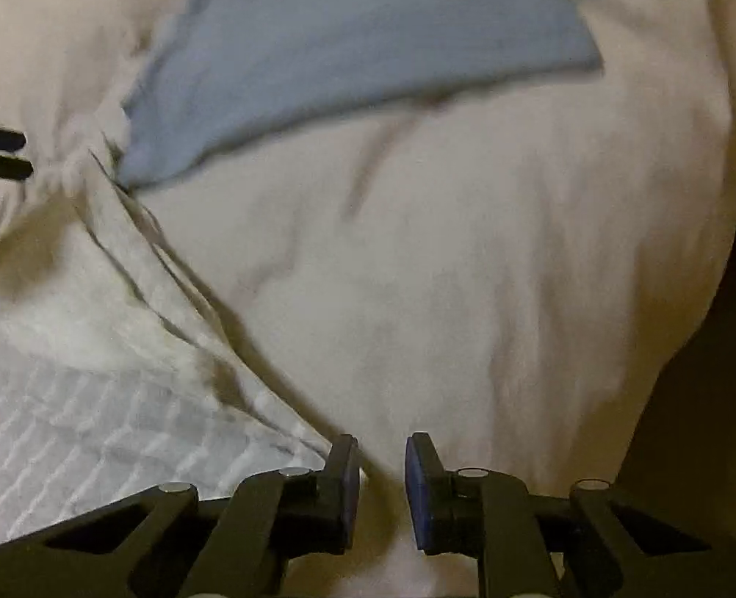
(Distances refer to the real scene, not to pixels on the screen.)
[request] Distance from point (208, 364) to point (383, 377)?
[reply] approximately 0.088 m
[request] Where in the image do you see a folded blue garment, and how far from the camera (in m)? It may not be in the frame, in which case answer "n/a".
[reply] (361, 23), 0.293 m
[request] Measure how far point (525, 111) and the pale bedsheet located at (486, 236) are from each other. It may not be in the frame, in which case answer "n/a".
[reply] approximately 0.070 m
